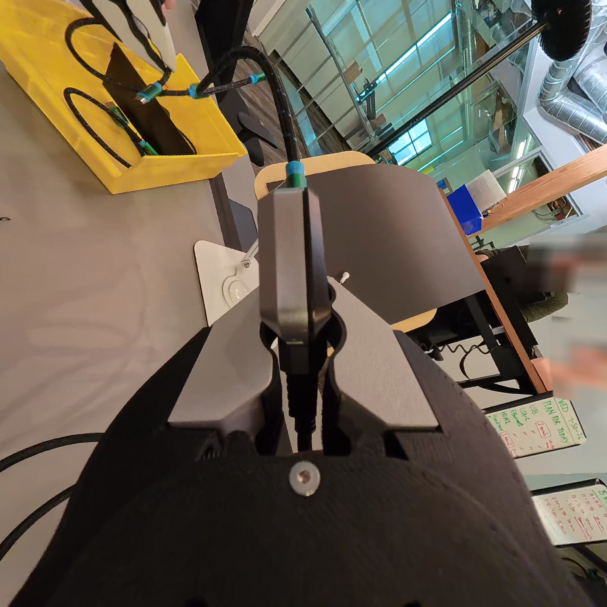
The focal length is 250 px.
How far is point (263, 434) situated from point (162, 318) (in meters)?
0.250

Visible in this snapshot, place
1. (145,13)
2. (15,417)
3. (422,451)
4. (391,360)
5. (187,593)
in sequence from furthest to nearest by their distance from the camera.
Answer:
(145,13) → (15,417) → (391,360) → (422,451) → (187,593)

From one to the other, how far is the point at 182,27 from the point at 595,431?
514.5cm

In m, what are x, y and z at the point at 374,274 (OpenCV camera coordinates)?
(0.116, -0.047, 0.417)

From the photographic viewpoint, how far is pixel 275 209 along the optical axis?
0.231ft

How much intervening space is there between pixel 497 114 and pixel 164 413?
5645 mm

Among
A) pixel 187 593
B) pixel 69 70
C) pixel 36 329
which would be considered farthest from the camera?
pixel 69 70

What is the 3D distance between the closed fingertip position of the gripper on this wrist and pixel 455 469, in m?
0.115

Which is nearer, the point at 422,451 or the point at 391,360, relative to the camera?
the point at 422,451

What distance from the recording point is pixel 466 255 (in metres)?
0.553

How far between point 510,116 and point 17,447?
5.571 metres

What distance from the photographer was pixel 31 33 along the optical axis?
326 millimetres

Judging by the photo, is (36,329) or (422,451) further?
(36,329)

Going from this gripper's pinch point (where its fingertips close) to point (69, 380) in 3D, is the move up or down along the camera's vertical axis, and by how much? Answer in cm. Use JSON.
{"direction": "down", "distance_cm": 9.7}

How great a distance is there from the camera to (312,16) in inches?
150.34

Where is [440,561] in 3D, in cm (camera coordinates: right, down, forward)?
(2.2, 4.1, 4.0)

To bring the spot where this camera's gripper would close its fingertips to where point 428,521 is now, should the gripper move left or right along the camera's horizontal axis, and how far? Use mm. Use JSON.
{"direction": "right", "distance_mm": 21}

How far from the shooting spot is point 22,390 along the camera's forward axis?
0.796ft

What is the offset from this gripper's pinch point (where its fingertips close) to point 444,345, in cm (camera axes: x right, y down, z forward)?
(103.7, 32.1, 172.4)

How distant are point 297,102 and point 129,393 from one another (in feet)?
17.298

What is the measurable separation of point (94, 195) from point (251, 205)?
1.231 ft

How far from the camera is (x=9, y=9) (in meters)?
0.298

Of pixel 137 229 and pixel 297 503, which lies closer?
pixel 297 503

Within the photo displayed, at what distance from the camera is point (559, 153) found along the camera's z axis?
9.517 ft

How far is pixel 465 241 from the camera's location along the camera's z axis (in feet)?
4.389

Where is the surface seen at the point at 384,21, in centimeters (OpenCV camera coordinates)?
(138.1, -482.6, 435.5)

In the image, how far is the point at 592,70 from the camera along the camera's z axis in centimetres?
226.9
